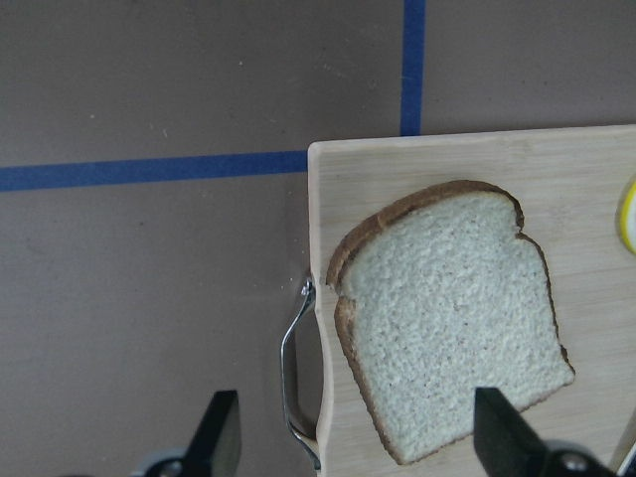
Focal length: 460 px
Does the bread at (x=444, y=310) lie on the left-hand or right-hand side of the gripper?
Confirmed: right.
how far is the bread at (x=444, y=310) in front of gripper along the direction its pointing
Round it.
Roughly 0.06 m.
